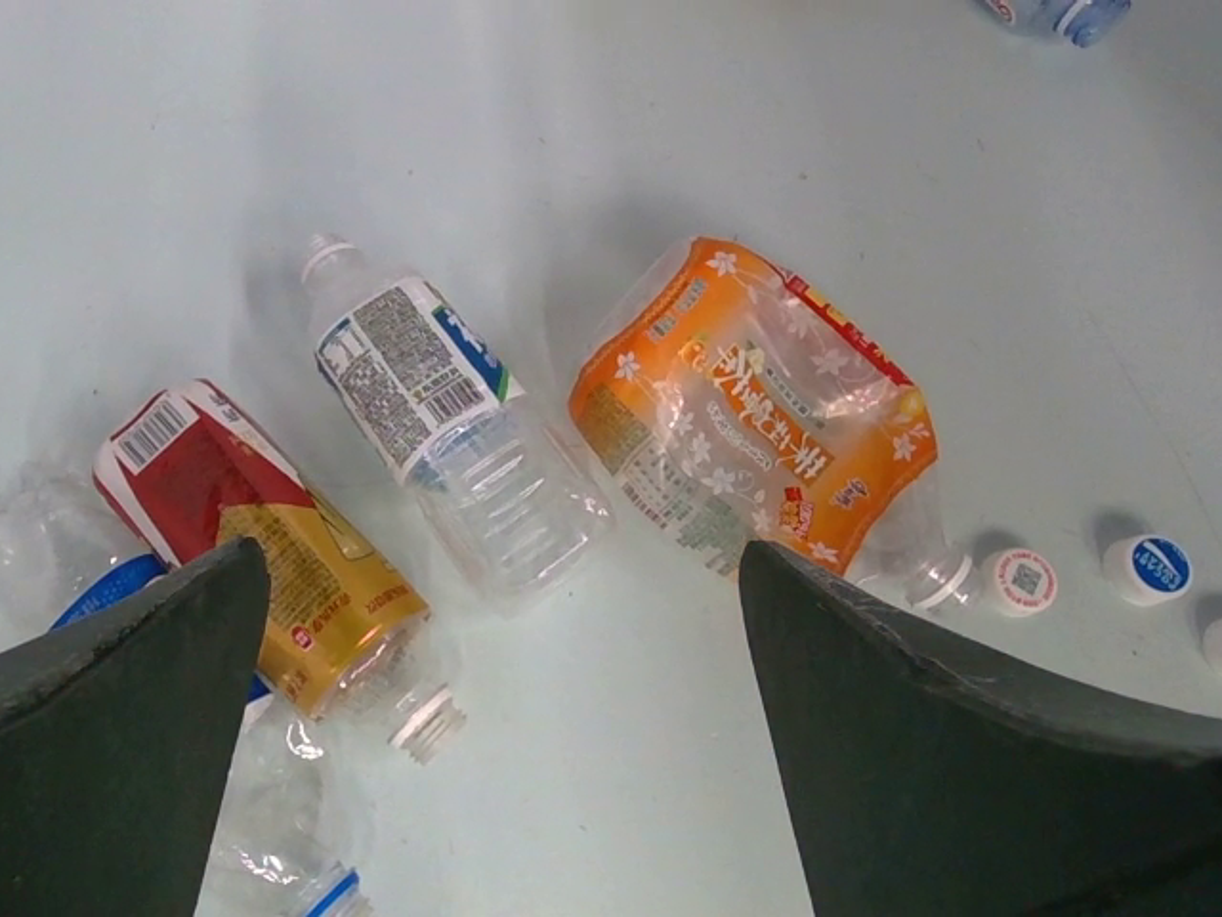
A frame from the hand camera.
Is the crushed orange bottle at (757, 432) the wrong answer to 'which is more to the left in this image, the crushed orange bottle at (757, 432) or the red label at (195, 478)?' yes
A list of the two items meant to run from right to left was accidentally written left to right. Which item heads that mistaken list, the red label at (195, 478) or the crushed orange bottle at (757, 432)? the red label
